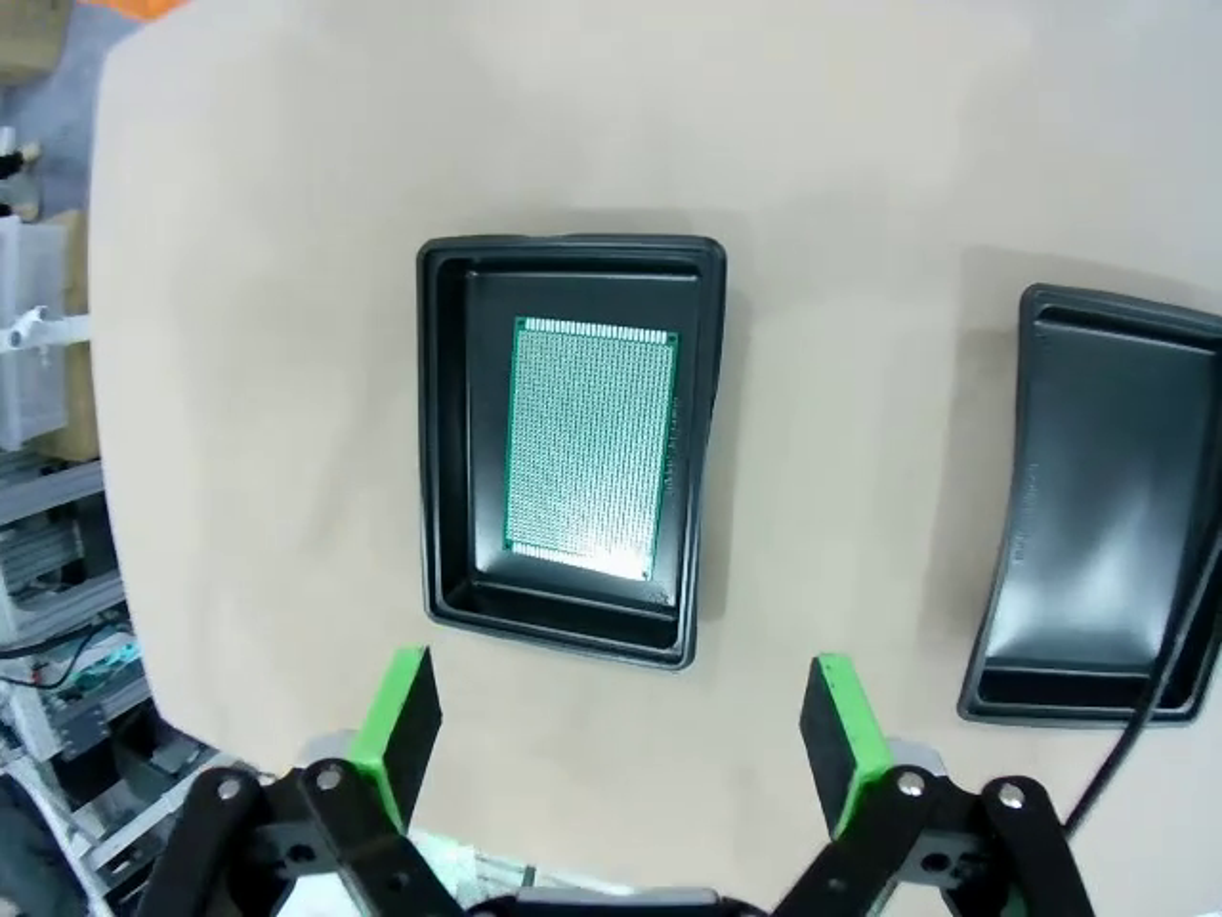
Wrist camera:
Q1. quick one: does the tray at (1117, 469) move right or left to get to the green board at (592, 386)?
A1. Left.

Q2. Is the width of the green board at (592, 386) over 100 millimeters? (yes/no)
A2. No.

